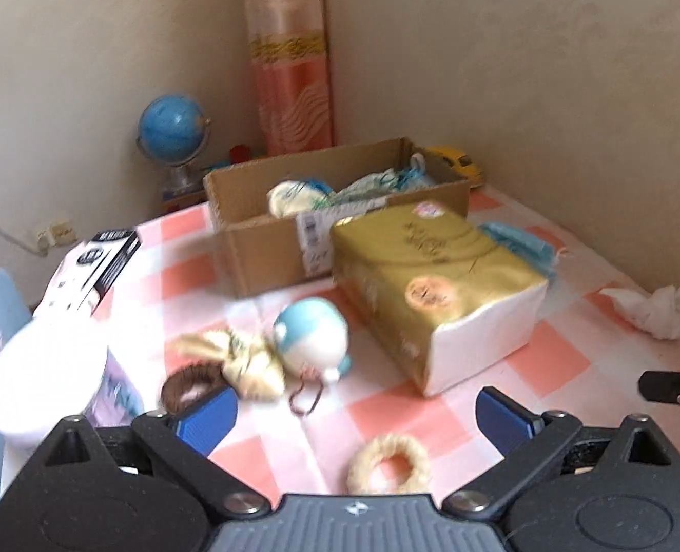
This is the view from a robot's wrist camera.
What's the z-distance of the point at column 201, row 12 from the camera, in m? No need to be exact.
0.93
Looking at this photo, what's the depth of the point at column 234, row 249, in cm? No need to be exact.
28
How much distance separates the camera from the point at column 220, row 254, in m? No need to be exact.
0.38
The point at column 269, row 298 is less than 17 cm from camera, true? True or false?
false
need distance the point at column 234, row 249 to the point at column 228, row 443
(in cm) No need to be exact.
14
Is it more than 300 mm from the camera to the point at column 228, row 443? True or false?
false
